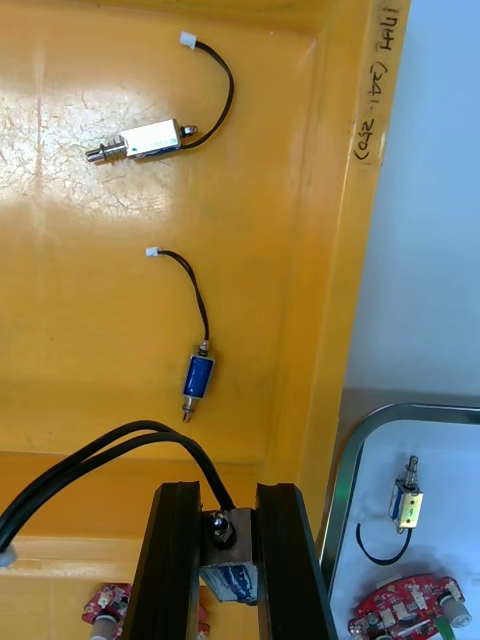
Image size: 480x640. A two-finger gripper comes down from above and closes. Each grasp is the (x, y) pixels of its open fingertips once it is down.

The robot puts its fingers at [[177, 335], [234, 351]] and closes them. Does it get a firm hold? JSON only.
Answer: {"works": true}

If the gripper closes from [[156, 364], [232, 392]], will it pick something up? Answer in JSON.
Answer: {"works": true}

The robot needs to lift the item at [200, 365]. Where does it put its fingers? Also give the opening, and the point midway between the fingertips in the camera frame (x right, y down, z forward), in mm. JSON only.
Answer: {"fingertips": [[167, 373], [223, 387]], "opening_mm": 37, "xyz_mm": [-23, 45, 254]}

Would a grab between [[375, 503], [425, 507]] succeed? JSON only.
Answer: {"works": true}

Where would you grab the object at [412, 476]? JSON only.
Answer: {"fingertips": [[377, 496], [423, 502]]}

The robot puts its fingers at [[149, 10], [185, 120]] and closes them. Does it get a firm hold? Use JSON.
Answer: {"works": false, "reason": "finger_hits_object"}

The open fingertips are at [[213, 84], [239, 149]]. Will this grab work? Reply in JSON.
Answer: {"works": false, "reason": "slips"}

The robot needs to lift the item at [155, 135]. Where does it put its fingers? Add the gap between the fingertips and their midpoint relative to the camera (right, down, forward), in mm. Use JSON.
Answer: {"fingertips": [[151, 106], [176, 175]], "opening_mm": 39, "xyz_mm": [-37, -94, 219]}

